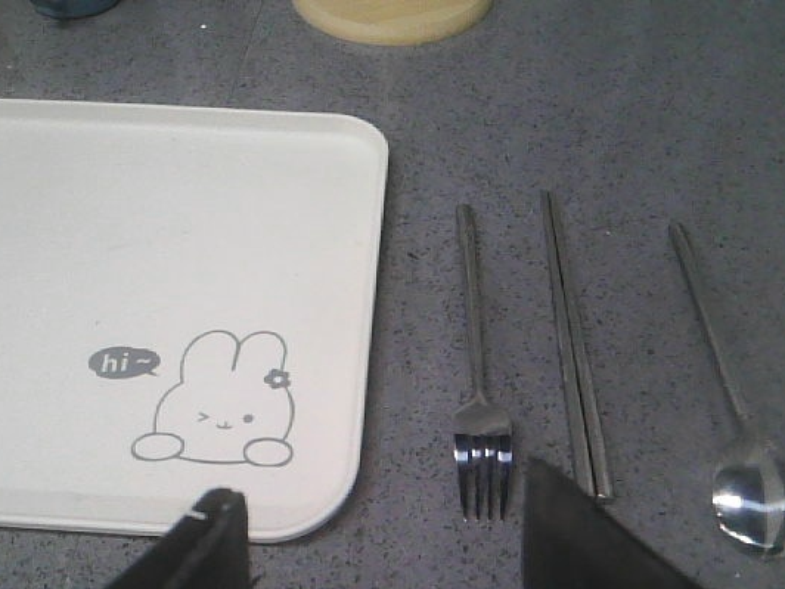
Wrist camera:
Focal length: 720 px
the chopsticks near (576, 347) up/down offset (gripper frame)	Down 51 millimetres.
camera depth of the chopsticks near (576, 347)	335 millimetres.
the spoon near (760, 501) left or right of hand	Right.
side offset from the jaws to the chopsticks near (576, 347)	Right 88 millimetres.
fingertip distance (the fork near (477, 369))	214 millimetres.
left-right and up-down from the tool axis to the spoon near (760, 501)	Right 146 millimetres, down 90 millimetres.
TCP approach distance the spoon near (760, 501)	150 millimetres.
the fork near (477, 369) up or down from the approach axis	Down.
